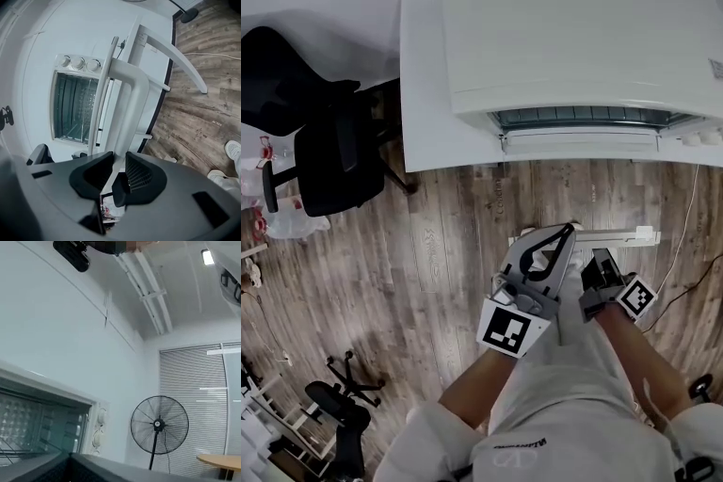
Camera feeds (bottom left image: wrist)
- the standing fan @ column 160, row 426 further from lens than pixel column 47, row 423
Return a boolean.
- true
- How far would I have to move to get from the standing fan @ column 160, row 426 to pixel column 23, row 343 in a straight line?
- 1.85 meters
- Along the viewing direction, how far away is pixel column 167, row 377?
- 2.42 meters
